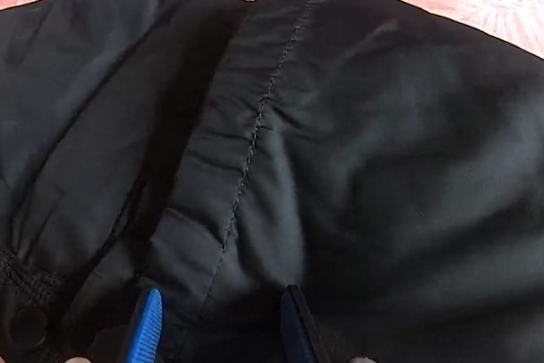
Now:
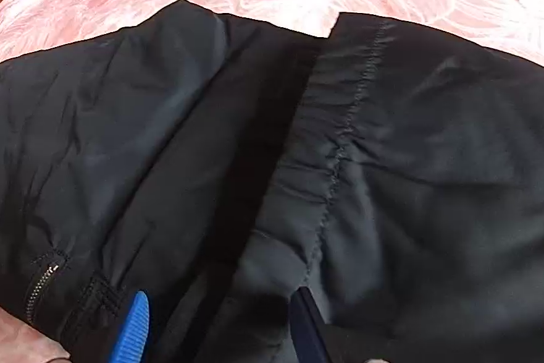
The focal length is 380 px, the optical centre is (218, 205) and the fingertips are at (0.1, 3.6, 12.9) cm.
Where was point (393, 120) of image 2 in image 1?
[320, 86]
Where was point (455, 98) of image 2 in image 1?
[392, 63]
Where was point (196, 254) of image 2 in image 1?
[111, 231]
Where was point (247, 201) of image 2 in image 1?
[163, 175]
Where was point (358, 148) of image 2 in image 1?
[279, 116]
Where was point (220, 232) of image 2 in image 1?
[132, 206]
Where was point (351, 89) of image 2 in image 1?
[275, 52]
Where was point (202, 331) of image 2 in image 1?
[109, 310]
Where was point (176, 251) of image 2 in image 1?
[85, 224]
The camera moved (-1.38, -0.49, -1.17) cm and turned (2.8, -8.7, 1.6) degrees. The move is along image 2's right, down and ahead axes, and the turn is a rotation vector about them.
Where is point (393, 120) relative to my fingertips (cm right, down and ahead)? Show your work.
In image 1: (320, 86)
Lens distortion: significant, but it mostly cancels in the depth
Without the rotation = (320, 86) rotated by (-2.8, 8.7, -1.6) degrees = (380, 97)
Disparity in y = 97 - 120 = -23 px
Pixels from centre = 97 - 205 = -108 px
Depth = (focal length * move down - pixels from centre * move ahead) / disparity = (380 * (-0.49) - (-108) * (-1.17)) / (-23) = (-186.2 - 126.36) / (-23) = -312.56 / (-23) = 13.6 cm
Right of the camera ~ 6.9 cm
Down from the camera ~ -3.3 cm
From the fingertips = (right, down, depth) - fingertips = (6.9, -3.3, 13.6) - (0.1, 3.6, 12.9) = (6.8, -6.9, 0.7) cm
Would closing now pinch that exact spot? no
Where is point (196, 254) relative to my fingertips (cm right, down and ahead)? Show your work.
In image 1: (111, 231)
Lens distortion: too large to triangulate
Depth ~ 16.6 cm
Right of the camera = (x - centre x) * depth / focal length = (196 - 218) * 16.6 / 380 = -1.0 cm
Down from the camera = (y - centre y) * depth / focal length = (254 - 205) * 16.6 / 380 = 2.1 cm
From the fingertips = (right, down, depth) - fingertips = (-1.0, 2.1, 16.6) - (0.1, 3.6, 12.9) = (-1.1, -1.5, 3.7) cm
Would closing now pinch that exact spot? no
